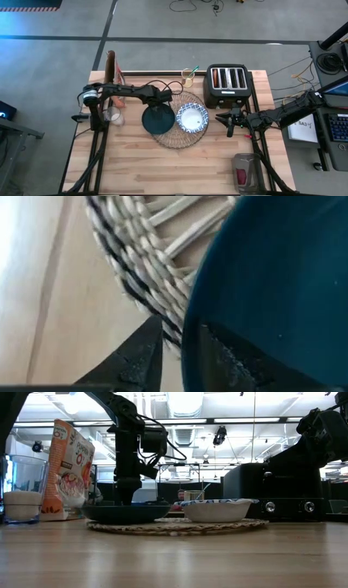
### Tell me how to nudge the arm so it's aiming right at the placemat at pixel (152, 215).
left: 0.011 metres / up: 0.038 metres

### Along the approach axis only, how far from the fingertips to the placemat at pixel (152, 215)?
0.041 metres

